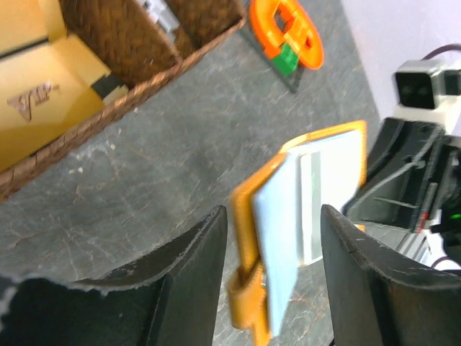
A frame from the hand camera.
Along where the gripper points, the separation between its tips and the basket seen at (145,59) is 13.6 cm.
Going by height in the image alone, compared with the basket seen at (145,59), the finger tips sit lower.
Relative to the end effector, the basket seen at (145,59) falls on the left.
